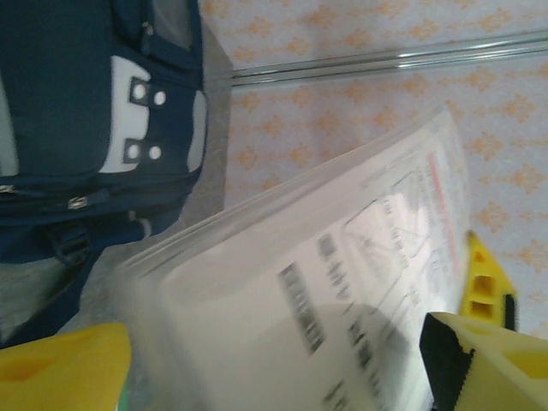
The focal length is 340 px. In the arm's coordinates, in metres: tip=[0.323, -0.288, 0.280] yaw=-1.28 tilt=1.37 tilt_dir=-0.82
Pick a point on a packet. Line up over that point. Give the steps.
Packet: pixel (325, 283)
Going straight down, the gripper lands at: (274, 331)
Gap right in the image ≈ -0.005 m, after correcting for the viewing angle (in raw pixels, the point is right of the landing spot)
Gap up in the image ≈ 0.014 m
Image right, in the arm's axes = (cos(yaw), sin(yaw)) = (cos(-1.28), sin(-1.28)) = (0.287, -0.958)
Image up, in the arm's axes = (-sin(yaw), cos(yaw)) = (0.958, 0.287)
Move = gap right * image right + gap up * image up = -0.005 * (0.287, -0.958) + 0.014 * (0.958, 0.287) = (0.012, 0.009) m
Target = tip + move = (0.323, -0.288) + (0.012, 0.009) = (0.335, -0.279) m
Distance to move = sqrt(0.012^2 + 0.009^2) = 0.015 m
Already lined up (within 0.02 m)? 0.015 < 0.02, so yes
